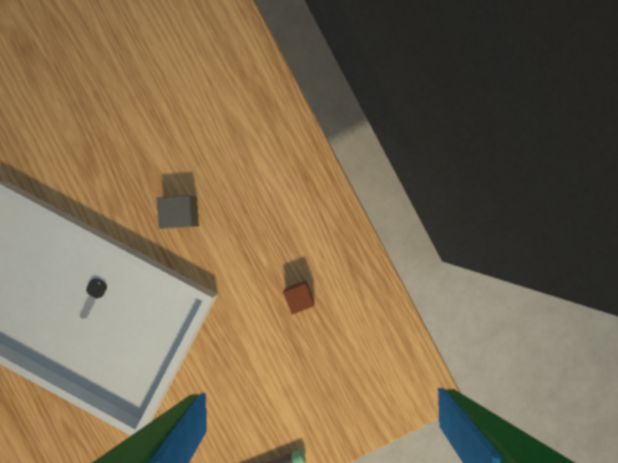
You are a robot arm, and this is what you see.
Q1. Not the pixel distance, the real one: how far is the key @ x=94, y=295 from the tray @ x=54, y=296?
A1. ~1.8 inches.

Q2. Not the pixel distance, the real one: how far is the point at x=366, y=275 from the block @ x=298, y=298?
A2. ~3.0 inches.

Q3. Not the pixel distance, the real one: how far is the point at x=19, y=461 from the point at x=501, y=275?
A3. ~28.5 inches.

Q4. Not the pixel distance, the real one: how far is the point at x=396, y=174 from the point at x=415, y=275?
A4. ~10.9 inches.

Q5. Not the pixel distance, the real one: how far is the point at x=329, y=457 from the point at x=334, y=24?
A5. ~33.1 inches.

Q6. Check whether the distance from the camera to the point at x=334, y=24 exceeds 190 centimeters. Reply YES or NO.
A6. NO.

